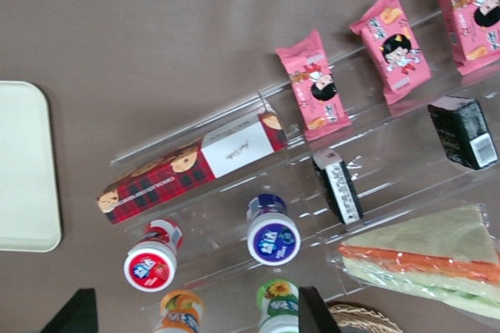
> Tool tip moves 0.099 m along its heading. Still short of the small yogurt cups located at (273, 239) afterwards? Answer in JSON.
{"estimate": true}
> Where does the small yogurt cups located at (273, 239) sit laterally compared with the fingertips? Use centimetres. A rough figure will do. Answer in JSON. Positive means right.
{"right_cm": 6}
